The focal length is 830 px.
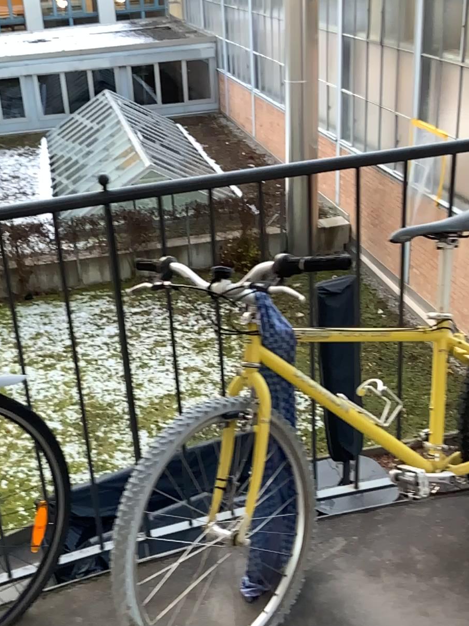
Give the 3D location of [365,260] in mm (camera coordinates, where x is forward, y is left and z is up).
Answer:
(2211, -341, 136)

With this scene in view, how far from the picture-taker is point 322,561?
2204 mm

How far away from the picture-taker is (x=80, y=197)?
74.5 inches

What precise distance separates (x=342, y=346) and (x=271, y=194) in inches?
18.1

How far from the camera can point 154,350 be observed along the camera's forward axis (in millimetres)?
2067

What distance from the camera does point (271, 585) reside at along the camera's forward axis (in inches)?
83.8

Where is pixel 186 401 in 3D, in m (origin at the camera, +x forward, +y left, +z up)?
(1.97, 0.12, -0.21)

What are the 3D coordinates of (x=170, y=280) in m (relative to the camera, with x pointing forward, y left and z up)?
(1.95, 0.15, 0.08)

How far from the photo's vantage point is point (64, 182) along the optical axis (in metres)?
1.94

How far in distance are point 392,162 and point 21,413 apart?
3.65 feet

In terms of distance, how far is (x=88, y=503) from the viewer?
2163mm

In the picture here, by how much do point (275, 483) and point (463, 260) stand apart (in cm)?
78

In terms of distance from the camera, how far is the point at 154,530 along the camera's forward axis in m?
2.15

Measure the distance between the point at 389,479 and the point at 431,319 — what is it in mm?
532

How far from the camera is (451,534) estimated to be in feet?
7.49

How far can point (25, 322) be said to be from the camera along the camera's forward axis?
6.35ft
